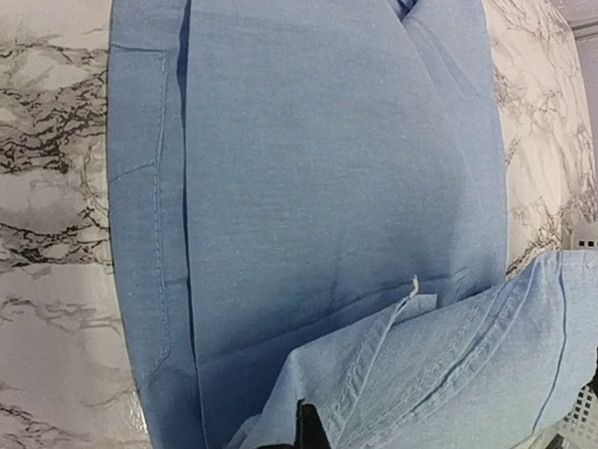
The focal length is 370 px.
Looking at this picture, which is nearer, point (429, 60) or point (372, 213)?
point (372, 213)

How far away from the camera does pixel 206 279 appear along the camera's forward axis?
0.453ft

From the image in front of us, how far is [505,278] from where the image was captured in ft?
0.913

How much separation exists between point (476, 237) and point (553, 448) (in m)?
0.524

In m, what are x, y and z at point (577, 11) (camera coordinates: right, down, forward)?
(0.509, -0.387, 0.460)

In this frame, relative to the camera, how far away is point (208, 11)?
5.30 inches

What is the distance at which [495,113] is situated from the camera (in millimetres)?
253

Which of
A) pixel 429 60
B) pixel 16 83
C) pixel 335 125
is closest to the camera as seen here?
pixel 16 83

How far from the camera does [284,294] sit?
15.6cm

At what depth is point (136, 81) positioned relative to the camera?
0.405 ft

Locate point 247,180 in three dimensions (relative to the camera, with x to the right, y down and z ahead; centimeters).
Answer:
(-2.1, -1.7, 14.6)

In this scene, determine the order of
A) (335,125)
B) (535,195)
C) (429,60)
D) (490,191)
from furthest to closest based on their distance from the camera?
(535,195) → (490,191) → (429,60) → (335,125)

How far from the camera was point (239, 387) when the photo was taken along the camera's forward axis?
14.6 centimetres

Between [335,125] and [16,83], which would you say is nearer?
[16,83]

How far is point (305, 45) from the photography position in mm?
155

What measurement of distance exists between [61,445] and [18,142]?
0.387 ft

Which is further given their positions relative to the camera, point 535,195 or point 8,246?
point 535,195

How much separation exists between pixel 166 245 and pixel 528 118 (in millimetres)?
355

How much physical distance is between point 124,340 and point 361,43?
17.3 centimetres

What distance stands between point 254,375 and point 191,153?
95mm

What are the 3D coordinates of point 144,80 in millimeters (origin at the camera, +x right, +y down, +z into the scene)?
(-59, -55, 125)

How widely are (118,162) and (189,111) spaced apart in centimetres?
3.3

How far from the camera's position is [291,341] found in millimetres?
158
